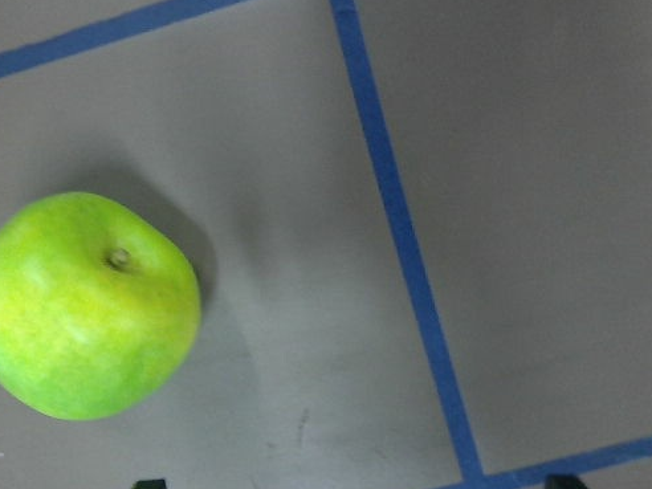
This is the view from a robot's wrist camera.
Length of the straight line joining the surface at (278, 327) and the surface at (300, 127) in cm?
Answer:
8.8
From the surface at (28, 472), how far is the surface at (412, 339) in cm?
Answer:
19.1
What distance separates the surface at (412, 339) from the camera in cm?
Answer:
27.5
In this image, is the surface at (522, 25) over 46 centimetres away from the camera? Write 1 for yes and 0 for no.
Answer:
0
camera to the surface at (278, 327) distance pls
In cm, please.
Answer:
27.4
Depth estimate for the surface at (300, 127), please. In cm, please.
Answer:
26.3
